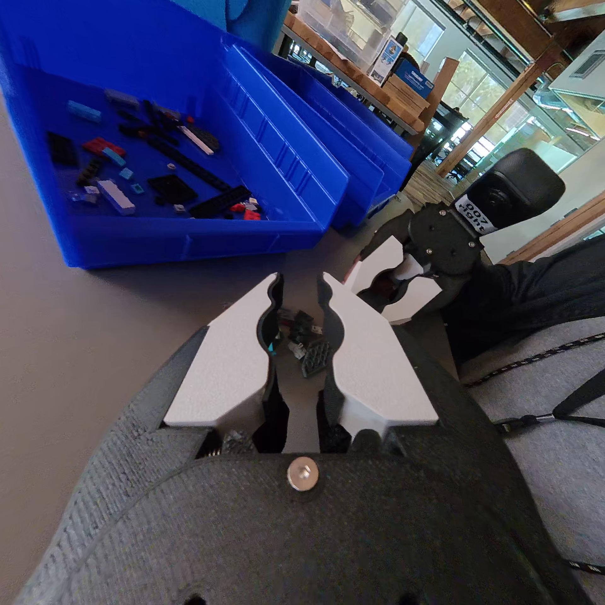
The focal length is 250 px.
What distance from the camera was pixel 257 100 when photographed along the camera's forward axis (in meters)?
0.292

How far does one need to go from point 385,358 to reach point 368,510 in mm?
42

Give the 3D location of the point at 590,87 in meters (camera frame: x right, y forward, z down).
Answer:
(4.221, 3.723, -3.149)

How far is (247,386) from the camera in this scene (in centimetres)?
7.2

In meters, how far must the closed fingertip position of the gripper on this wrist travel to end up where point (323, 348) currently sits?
0.096

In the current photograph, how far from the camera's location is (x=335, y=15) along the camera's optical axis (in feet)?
3.749

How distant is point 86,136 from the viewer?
0.238 meters

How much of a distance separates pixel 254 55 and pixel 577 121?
21.198ft

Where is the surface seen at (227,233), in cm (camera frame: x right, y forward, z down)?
(-5.4, 18.5, -5.0)

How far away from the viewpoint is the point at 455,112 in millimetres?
1811

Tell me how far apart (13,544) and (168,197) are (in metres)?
0.239

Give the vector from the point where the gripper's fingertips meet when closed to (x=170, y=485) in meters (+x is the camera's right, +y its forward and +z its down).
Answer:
(-0.026, -0.104, 0.051)

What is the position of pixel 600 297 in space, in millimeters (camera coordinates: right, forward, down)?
(333, 284, -5)

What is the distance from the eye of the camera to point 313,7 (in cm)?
112.6

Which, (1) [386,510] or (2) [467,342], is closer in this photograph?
(1) [386,510]

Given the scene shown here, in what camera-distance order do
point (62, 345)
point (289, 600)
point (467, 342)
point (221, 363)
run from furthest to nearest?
1. point (467, 342)
2. point (62, 345)
3. point (221, 363)
4. point (289, 600)

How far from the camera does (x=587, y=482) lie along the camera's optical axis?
0.706ft

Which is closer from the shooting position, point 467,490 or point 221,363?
point 467,490

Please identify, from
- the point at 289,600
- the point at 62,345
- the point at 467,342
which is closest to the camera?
the point at 289,600

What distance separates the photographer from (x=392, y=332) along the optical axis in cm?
9.1

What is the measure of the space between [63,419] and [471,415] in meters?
0.173

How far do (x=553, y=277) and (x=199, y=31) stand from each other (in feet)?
1.788

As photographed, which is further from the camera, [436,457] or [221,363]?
[221,363]

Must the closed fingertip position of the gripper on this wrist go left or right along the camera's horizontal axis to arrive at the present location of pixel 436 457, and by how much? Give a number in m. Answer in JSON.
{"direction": "right", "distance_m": 0.030}

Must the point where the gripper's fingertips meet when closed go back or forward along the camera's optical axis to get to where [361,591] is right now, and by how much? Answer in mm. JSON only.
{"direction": "back", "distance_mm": 115}

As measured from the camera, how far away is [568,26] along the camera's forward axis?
13.826ft

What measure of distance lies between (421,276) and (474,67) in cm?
739.1
